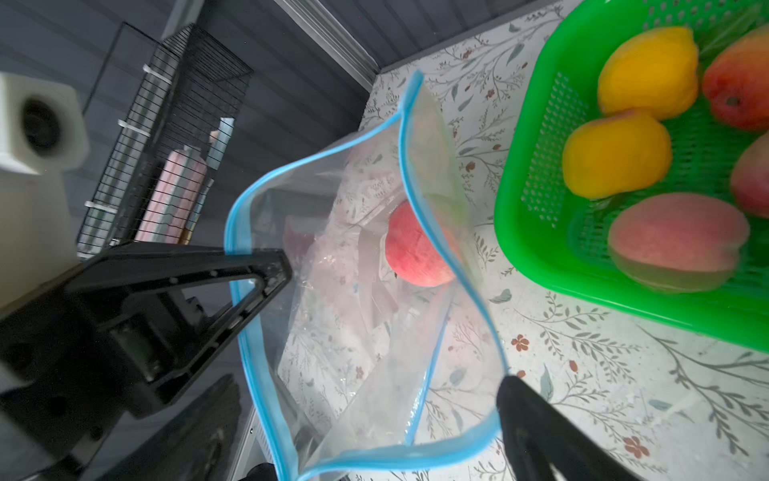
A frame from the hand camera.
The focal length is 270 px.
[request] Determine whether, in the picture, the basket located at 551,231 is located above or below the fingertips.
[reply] In the picture, the basket located at 551,231 is above the fingertips.
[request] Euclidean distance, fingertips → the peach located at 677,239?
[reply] 23.0 cm away.
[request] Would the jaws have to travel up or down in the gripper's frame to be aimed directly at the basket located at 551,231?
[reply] The gripper should go down.
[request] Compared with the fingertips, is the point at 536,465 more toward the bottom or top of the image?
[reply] The point at 536,465 is closer to the bottom edge than the fingertips.
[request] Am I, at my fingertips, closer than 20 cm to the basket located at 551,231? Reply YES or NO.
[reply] NO
